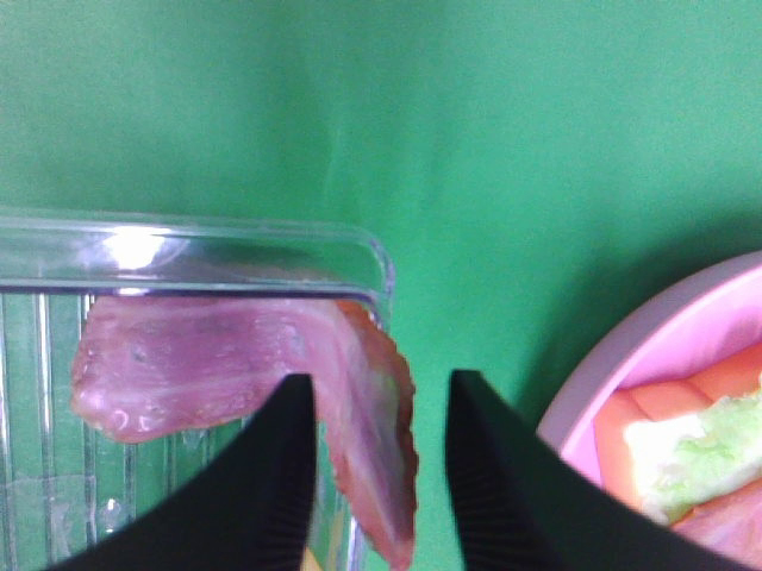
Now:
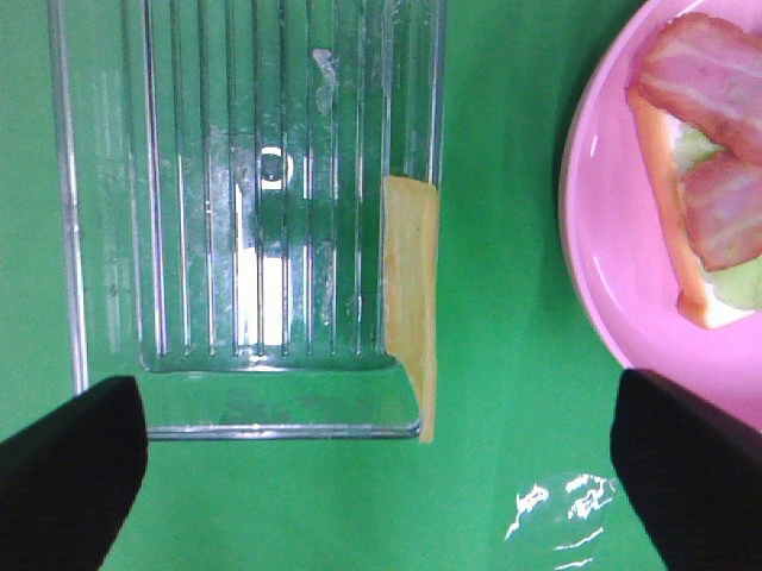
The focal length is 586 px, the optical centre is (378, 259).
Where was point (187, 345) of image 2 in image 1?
out of view
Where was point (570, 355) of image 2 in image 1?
out of view
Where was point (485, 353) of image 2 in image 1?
out of view
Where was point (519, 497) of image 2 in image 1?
out of view
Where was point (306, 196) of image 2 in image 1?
hidden
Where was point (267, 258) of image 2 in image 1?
out of view
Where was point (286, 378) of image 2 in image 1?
out of view
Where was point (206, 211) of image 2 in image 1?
out of view
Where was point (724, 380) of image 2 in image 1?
out of view
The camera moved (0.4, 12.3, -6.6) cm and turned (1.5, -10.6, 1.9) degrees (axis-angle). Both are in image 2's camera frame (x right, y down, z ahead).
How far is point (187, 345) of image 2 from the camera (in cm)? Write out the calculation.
Same point in image 1: out of view, so can't triangulate
Depth ≈ 26.6 cm
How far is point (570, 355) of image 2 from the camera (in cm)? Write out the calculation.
Same point in image 1: out of view, so can't triangulate
Depth ≈ 28.0 cm
